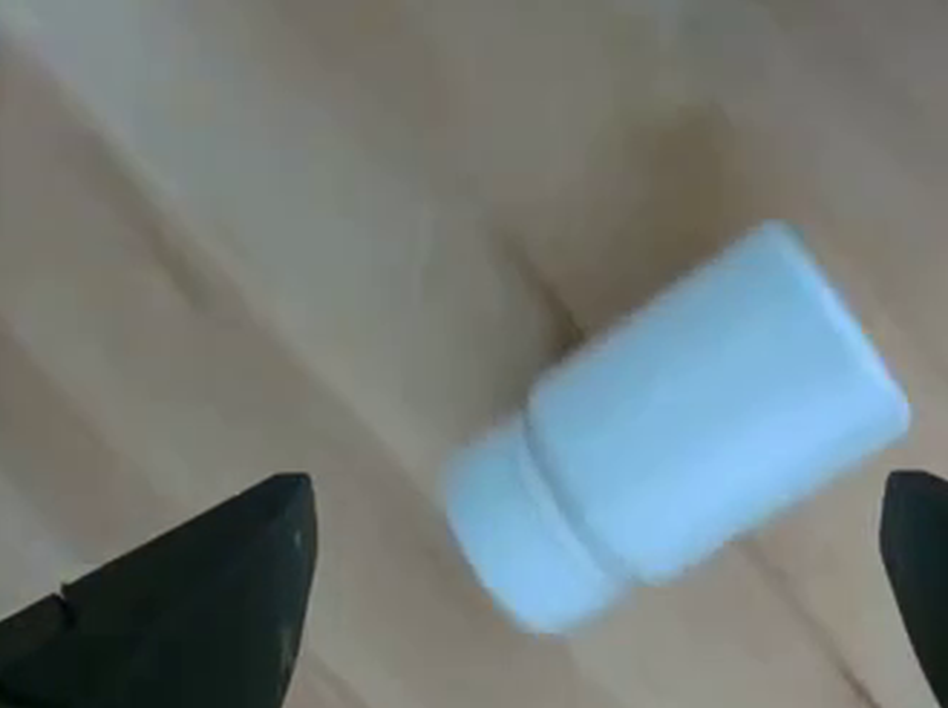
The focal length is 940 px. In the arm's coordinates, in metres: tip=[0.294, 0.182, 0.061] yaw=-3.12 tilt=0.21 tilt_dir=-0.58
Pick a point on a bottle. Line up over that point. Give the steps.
Bottle: pixel (727, 398)
Going straight down, the gripper lands at: (639, 436)
Gap right in the image ≈ 0.012 m
Gap up in the image ≈ 0.007 m
Image right, in the arm's axes = (cos(yaw), sin(yaw)) = (cos(-3.12), sin(-3.12)) = (-1.000, -0.022)
Image up, in the arm's axes = (-sin(yaw), cos(yaw)) = (0.022, -1.000)
Move = gap right * image right + gap up * image up = 0.012 * (-1.000, -0.022) + 0.007 * (0.022, -1.000) = (-0.012, -0.007) m
Target = tip + move = (0.294, 0.182) + (-0.012, -0.007) = (0.282, 0.175) m
Distance to move = sqrt((-0.012)^2 + (-0.007)^2) = 0.014 m
Lined up already (within 0.02 m)? 0.014 < 0.02, so yes
